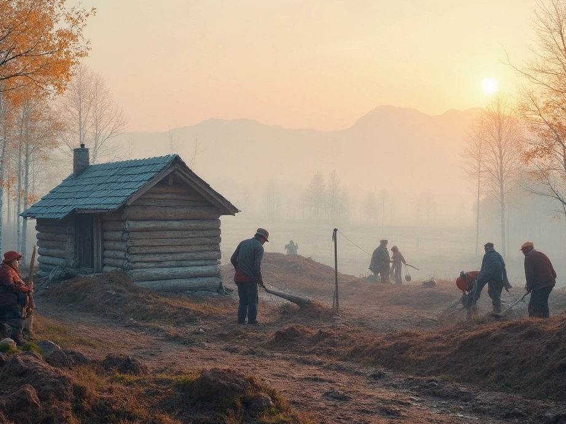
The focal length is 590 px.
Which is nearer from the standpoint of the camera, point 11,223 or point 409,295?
point 409,295

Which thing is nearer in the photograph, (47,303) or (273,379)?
(273,379)

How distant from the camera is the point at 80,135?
36324 mm

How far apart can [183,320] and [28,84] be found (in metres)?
6.30

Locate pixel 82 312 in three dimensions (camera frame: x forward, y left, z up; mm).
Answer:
(15282, 5260, -2630)

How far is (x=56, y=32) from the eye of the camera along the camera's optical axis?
11977mm

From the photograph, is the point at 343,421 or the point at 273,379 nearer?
the point at 343,421

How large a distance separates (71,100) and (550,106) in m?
27.9

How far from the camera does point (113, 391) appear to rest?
6387 millimetres

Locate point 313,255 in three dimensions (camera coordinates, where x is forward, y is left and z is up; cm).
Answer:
(6294, -329, -470)

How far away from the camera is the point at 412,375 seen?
29.1 feet

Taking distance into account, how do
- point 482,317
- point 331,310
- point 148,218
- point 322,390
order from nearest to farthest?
1. point 322,390
2. point 482,317
3. point 331,310
4. point 148,218

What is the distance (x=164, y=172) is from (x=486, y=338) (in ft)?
36.9

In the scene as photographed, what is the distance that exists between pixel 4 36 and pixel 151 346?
6752 millimetres

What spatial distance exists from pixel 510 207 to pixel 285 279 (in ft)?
181

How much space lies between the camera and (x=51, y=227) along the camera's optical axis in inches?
826

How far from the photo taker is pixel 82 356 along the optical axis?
7.55 m

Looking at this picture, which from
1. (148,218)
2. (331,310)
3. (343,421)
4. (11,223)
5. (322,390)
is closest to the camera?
(343,421)

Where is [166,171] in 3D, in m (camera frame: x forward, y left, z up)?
(17.69, 3.53, 1.23)

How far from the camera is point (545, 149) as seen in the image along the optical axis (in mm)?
20398

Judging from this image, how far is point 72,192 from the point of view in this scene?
20.7 metres

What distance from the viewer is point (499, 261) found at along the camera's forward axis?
13.9m

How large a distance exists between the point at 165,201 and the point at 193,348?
7890 millimetres
